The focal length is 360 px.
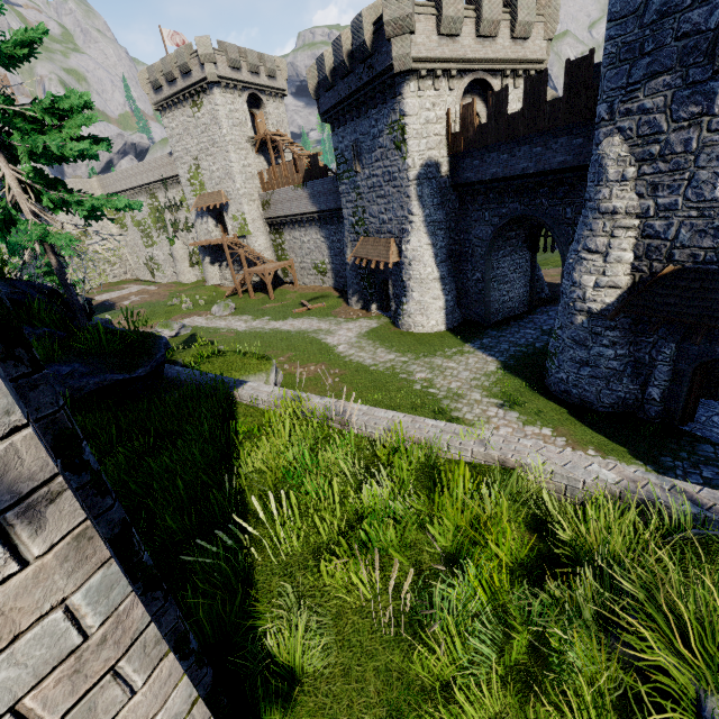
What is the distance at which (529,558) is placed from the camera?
3.51m

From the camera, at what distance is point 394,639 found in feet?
10.3

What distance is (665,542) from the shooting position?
331 cm

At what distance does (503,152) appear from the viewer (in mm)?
17781

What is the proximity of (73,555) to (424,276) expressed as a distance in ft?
73.0

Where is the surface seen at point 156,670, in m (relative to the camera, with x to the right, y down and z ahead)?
(-0.81, 1.25, 1.44)

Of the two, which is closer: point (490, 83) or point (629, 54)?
point (629, 54)

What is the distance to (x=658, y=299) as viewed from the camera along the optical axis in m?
10.9

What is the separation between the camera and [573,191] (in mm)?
15805

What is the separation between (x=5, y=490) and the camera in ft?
3.24

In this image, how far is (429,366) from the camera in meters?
18.8

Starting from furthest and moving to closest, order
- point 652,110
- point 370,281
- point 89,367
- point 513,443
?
point 370,281, point 652,110, point 89,367, point 513,443

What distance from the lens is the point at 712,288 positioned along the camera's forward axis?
9.95 m

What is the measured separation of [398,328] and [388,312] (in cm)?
390

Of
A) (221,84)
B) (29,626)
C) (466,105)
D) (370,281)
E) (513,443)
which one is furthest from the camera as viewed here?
(221,84)

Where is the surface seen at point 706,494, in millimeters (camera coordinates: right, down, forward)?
(3924, 1533, 4070)

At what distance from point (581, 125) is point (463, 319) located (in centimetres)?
1226

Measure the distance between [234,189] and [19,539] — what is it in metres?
43.8

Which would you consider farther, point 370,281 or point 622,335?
point 370,281

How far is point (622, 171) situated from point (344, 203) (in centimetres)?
2033

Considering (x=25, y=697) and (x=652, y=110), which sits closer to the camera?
(x=25, y=697)

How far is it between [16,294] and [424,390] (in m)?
14.0

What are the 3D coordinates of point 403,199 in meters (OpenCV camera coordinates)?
(2.64, -9.53, 21.39)
